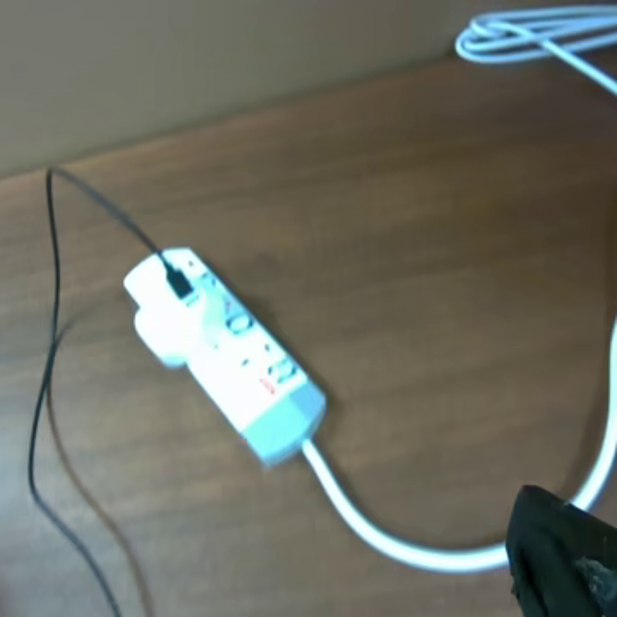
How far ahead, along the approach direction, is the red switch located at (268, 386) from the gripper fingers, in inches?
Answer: 11.1 inches
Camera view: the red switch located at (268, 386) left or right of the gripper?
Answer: Right
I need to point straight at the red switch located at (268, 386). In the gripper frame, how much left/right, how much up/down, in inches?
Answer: Right: 0.7 inches, down: 6.1 inches
